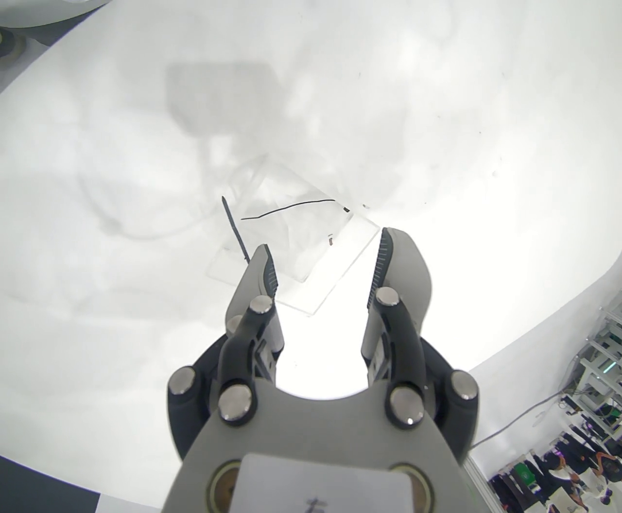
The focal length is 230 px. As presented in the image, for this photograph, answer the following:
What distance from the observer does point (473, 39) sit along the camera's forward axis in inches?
6.75

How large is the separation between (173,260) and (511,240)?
1.228 feet

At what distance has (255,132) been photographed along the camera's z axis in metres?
0.161

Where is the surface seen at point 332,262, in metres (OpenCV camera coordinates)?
(0.012, 0.016, 0.230)

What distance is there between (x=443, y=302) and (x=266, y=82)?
1.019ft

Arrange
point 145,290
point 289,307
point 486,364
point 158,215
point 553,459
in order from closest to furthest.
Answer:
1. point 158,215
2. point 145,290
3. point 289,307
4. point 486,364
5. point 553,459

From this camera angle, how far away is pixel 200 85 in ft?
0.458

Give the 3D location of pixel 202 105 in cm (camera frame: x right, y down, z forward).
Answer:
(-7.7, -9.1, 14.5)

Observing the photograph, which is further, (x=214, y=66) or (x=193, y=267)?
(x=193, y=267)

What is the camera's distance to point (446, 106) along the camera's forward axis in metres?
0.191

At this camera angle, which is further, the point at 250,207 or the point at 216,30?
the point at 250,207

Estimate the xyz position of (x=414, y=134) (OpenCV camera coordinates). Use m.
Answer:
(0.077, -0.093, 0.194)

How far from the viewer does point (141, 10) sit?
0.374ft

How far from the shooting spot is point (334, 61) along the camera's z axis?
15.4 cm

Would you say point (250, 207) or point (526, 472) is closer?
point (250, 207)

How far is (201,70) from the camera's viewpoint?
0.136 meters

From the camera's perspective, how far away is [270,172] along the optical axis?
17.6cm

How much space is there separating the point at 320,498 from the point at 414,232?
230mm

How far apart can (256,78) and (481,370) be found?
261.7 cm

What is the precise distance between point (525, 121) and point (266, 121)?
0.243m

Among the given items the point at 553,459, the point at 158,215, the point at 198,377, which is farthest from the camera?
the point at 553,459

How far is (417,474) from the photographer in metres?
0.049

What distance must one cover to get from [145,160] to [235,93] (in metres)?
0.075
